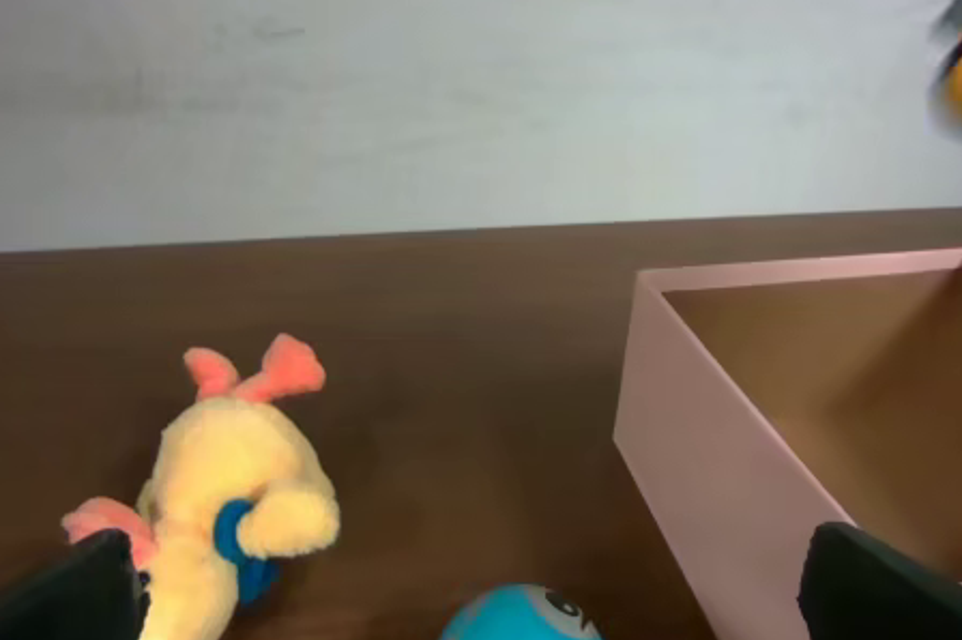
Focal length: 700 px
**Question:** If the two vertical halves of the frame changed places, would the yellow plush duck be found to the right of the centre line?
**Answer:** Yes

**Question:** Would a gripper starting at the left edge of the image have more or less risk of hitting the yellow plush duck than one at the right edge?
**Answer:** More

